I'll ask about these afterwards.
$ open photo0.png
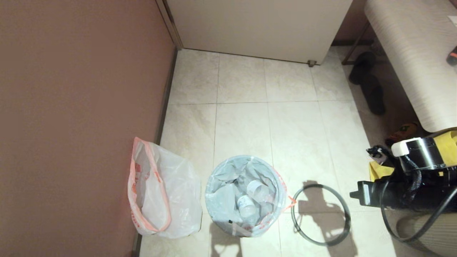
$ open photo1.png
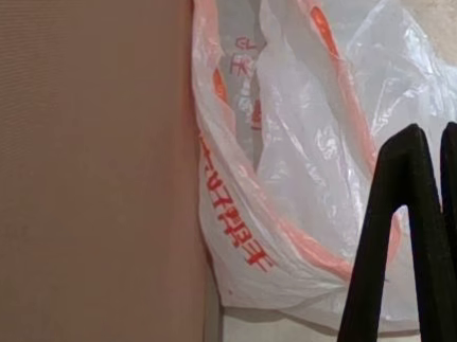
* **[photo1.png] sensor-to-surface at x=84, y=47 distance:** 36.3 centimetres
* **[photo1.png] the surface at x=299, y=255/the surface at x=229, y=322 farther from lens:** The surface at x=229, y=322
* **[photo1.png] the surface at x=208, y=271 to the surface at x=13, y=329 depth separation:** 29.8 centimetres
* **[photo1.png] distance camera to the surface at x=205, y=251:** 58.9 centimetres
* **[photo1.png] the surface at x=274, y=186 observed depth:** 56.1 centimetres
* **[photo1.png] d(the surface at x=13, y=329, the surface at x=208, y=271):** 30.7 centimetres
